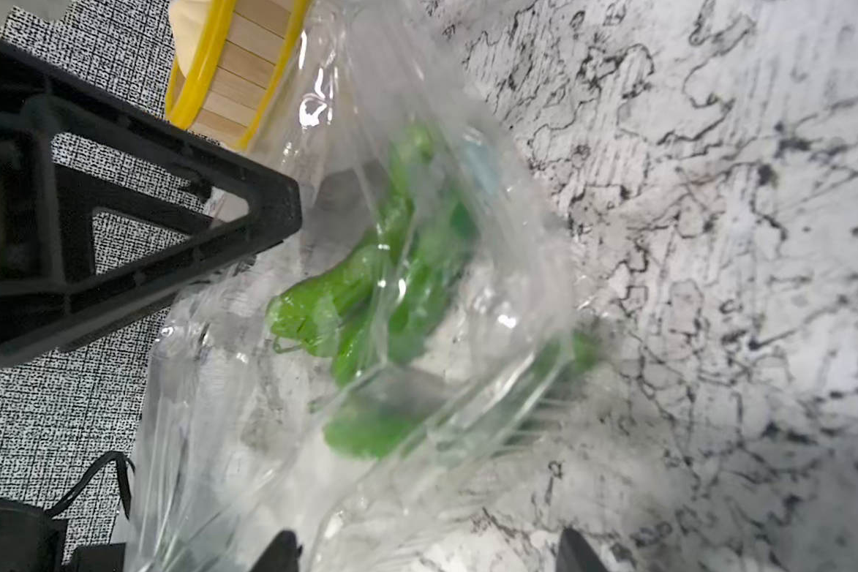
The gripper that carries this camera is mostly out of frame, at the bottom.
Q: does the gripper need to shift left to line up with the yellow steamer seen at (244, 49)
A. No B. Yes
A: B. Yes
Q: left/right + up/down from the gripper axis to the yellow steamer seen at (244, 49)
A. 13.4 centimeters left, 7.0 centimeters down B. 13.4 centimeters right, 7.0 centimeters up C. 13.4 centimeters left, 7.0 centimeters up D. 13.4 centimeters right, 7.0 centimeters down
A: C. 13.4 centimeters left, 7.0 centimeters up
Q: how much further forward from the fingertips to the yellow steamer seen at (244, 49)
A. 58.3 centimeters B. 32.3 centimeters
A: B. 32.3 centimeters
